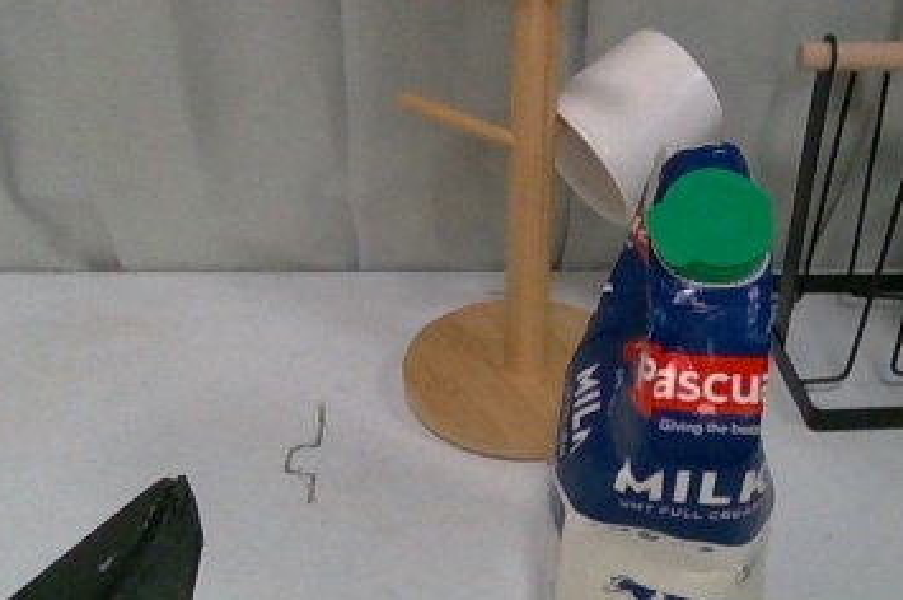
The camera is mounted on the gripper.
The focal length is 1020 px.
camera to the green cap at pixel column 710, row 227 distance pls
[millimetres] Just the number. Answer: 261
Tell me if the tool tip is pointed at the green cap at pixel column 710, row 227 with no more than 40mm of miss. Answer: No.
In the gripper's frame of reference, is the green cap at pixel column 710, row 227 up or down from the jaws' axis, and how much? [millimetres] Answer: down: 50
